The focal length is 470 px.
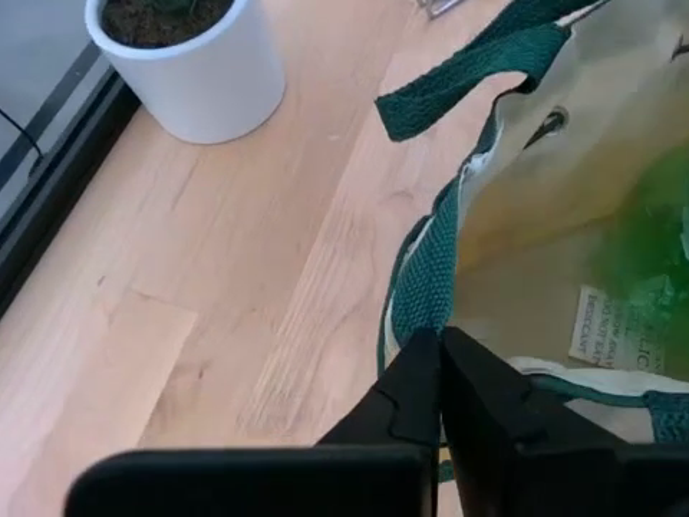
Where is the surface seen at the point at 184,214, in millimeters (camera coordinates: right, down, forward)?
(-97, -27, 294)

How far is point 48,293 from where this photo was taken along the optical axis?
11.26 inches

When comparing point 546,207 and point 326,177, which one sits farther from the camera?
point 326,177

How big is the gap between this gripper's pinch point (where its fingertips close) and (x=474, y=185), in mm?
39

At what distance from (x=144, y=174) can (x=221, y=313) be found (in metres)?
0.11

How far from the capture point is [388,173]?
11.15 inches

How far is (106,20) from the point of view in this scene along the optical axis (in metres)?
0.27

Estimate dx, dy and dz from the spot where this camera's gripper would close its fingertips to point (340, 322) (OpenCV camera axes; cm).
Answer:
(-2.2, 1.4, 14.2)

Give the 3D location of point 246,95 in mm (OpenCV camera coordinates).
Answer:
(-59, -99, 290)

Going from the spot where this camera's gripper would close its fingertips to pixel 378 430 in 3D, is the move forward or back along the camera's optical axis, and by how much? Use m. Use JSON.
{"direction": "back", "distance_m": 0.047}

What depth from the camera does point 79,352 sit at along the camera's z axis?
267 mm

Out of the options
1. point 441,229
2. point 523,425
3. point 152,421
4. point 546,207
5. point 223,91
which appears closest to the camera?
point 523,425

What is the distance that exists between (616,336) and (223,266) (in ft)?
0.68

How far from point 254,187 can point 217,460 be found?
0.27 meters

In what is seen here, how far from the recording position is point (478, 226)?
13.8 cm

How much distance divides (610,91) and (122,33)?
249mm

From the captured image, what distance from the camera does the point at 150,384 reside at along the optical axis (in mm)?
253

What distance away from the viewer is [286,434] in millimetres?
232

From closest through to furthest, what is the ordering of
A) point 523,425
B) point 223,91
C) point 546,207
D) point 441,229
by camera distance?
point 523,425, point 441,229, point 546,207, point 223,91

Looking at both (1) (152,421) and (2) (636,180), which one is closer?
(2) (636,180)

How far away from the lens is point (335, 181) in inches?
11.29

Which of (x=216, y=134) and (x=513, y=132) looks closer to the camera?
(x=513, y=132)

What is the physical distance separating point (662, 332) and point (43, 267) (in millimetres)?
323

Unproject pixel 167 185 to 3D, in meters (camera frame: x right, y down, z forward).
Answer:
(-0.111, -0.046, 0.305)

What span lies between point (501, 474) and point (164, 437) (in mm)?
221

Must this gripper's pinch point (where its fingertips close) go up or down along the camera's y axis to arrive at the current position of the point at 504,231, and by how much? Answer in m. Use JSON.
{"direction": "up", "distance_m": 0.029}

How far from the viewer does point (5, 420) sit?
0.26 metres
